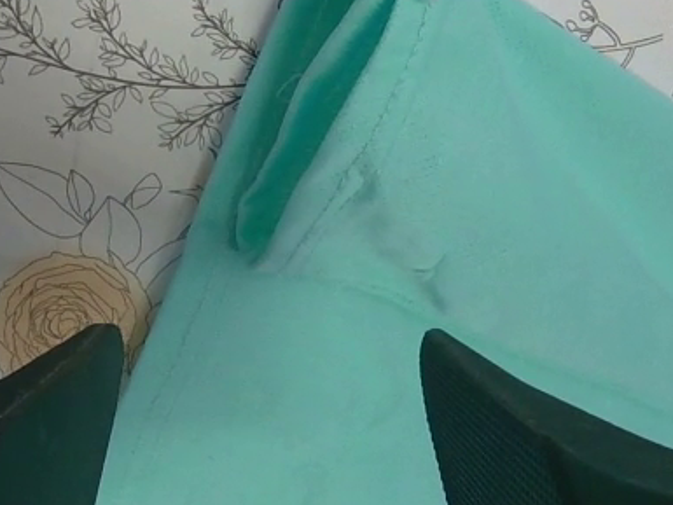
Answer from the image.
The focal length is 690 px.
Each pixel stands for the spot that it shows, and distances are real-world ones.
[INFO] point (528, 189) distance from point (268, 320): 0.090 m
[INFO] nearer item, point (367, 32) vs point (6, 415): Point (6, 415)
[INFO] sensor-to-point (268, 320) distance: 0.195 m
